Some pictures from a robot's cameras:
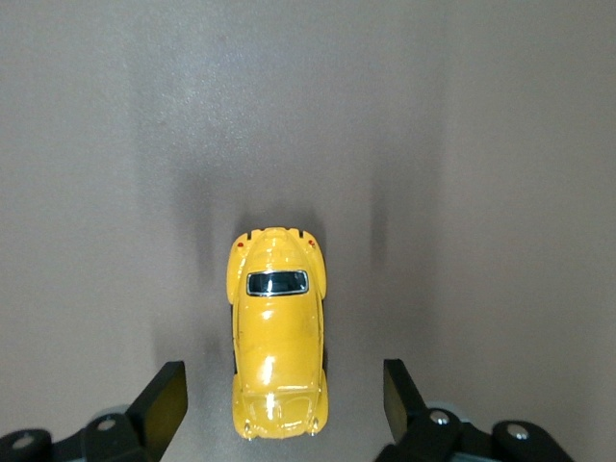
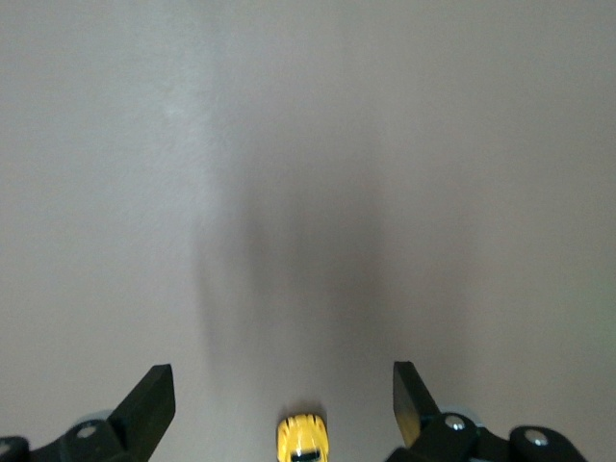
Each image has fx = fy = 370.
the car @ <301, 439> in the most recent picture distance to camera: 31.6 cm
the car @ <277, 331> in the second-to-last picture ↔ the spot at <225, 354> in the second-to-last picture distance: 4.8 cm
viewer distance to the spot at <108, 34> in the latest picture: 27.0 cm
